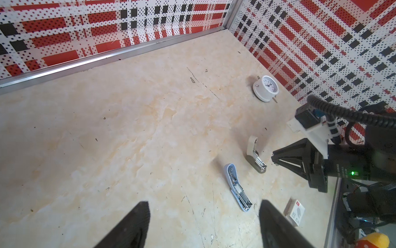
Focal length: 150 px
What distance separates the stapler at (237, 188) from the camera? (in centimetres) 35.1 centimetres
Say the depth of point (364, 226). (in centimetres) 40.9 centimetres
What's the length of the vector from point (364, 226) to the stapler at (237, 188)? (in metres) 0.410 metres
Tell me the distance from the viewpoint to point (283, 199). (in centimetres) 39.5 centimetres
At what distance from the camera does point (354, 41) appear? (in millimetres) 496 millimetres
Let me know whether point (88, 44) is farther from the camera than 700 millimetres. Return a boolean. False
